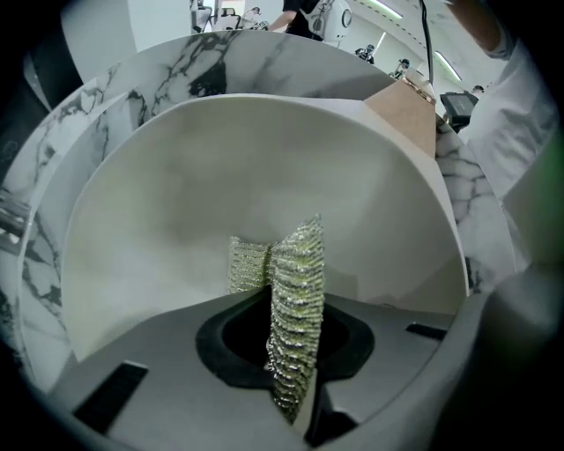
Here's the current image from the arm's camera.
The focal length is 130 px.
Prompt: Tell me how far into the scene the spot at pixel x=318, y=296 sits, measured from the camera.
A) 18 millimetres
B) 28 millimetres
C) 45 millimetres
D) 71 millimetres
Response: D

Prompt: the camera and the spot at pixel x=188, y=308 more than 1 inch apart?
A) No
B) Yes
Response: B

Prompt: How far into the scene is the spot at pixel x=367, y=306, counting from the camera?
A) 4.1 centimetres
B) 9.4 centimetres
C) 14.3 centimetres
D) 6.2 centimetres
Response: D

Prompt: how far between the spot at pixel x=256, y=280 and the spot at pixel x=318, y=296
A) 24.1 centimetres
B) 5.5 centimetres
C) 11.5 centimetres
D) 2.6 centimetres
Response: B

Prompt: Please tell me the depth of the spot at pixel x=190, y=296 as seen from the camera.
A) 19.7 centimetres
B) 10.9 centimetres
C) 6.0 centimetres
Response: B

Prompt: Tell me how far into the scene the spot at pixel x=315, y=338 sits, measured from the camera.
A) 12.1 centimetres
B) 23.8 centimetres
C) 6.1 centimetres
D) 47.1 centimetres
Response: C

